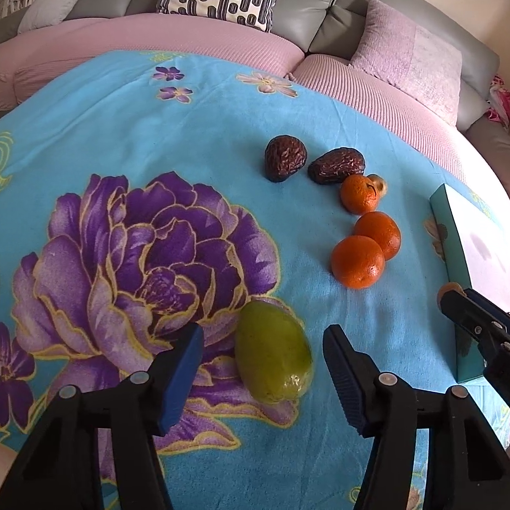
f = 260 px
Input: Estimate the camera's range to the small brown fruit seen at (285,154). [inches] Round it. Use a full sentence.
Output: From the look of it, the small brown fruit seen at (285,154) is 8 inches from the camera.
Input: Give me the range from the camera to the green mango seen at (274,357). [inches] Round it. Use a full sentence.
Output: The depth of the green mango seen at (274,357) is 4 inches.
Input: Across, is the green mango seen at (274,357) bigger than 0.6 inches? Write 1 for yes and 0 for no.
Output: 1
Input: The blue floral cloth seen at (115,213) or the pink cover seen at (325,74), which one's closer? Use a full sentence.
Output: Of the pink cover seen at (325,74) and the blue floral cloth seen at (115,213), the lower depth value goes to the blue floral cloth.
